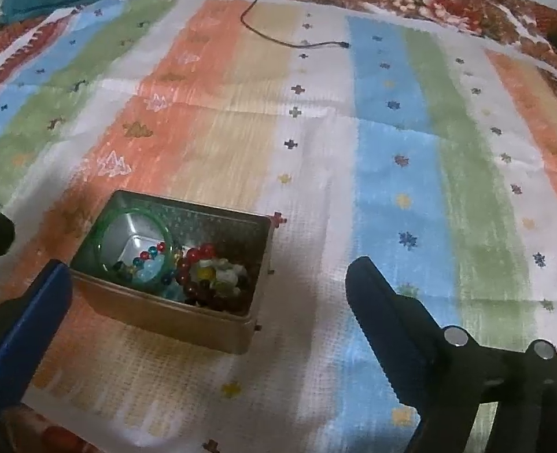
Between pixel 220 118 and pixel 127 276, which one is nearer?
pixel 127 276

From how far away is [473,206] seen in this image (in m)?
0.38

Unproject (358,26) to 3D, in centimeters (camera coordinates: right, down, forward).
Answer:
(17.9, -39.6, 63.4)

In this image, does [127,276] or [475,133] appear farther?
[475,133]

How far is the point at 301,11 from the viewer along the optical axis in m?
0.65

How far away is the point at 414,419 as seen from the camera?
0.24 m

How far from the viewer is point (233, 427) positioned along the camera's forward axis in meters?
0.23

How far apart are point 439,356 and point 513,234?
380mm

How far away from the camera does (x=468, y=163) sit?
0.42m

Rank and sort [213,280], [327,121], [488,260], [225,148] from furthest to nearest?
1. [327,121]
2. [225,148]
3. [488,260]
4. [213,280]

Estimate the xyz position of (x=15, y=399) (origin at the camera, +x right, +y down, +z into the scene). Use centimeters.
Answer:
(-6.2, 4.8, 6.4)

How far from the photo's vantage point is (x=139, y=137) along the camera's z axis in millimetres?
400

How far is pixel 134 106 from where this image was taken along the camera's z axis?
1.421 ft

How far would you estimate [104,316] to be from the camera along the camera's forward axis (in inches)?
10.71

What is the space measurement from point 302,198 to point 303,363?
172mm

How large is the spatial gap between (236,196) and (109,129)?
0.633 ft

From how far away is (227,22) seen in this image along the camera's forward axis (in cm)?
59.5

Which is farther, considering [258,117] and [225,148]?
[258,117]

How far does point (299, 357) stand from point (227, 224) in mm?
124

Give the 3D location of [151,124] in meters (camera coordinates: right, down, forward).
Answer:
(-0.159, -0.127, 0.415)

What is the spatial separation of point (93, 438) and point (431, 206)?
384mm

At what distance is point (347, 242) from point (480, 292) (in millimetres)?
154

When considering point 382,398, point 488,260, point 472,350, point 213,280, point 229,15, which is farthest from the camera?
point 229,15
